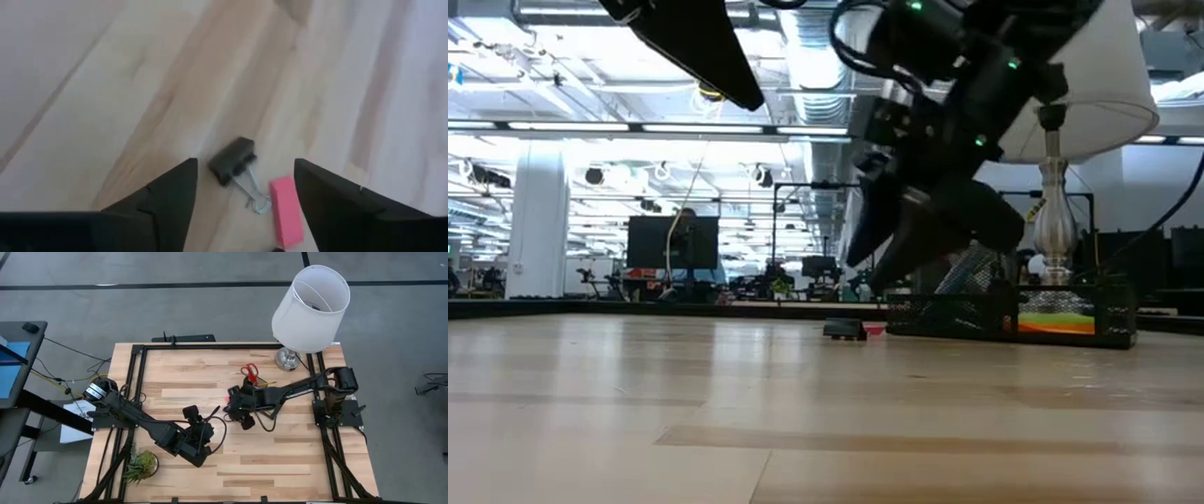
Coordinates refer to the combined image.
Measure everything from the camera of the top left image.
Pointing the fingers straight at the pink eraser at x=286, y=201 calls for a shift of 3.8 cm to the right and 6.2 cm down.
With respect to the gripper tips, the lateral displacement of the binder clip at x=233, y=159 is 0.5 cm to the left.
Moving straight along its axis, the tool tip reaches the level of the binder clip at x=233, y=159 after 4.4 cm.
